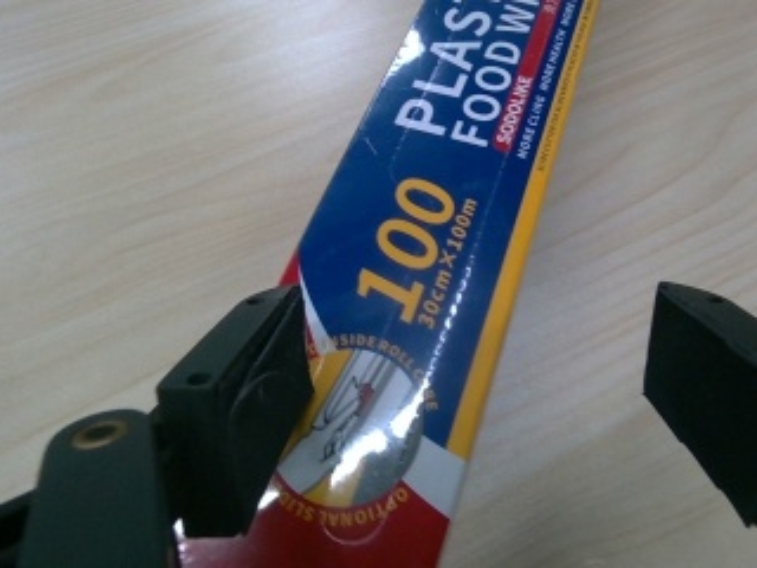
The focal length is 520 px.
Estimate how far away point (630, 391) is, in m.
0.160
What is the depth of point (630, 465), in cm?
15.1
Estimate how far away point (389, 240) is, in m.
0.117
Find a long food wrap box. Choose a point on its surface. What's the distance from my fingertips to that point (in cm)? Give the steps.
Where the fingertips would meet: pixel (472, 318), depth ~ 11.4 cm
Long food wrap box: pixel (405, 266), depth ~ 11.5 cm
Forward = object depth - fingertip depth = 11.5 - 11.4 = 0.1 cm
Right of the fingertips ~ -1.5 cm
Down from the fingertips ~ -1.1 cm
Straight-line distance = sqrt(forward**2 + right**2 + down**2) = sqrt(0.1**2 + (-1.5)**2 + (-1.1)**2) = 1.9 cm
